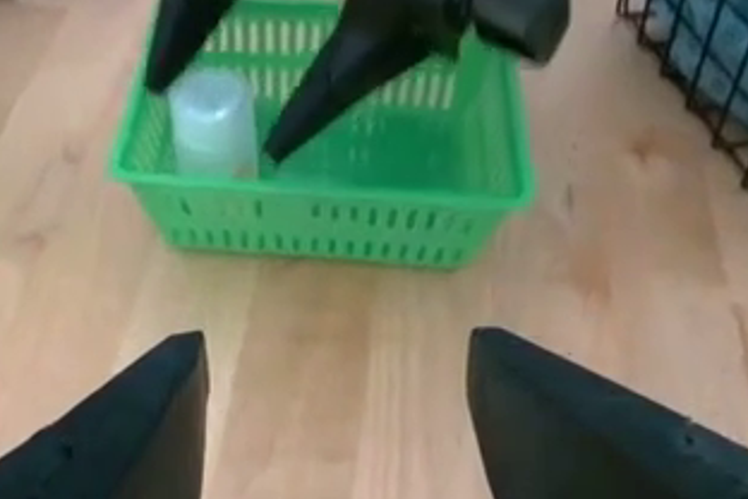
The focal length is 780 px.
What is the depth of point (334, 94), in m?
0.269
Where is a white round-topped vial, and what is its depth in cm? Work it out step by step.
Position in the image: (212, 123)
Edge pixels: (173, 127), (254, 119)
Size in the image = √((254 − 173)² + (127 − 119)²) = 81 px
Real size ≈ 3.2 cm
Depth = focal length × real size ÷ size in the image = 780 × 3.2 ÷ 81 = 30.8 cm
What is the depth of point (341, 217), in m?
0.290
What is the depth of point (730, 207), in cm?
33.7
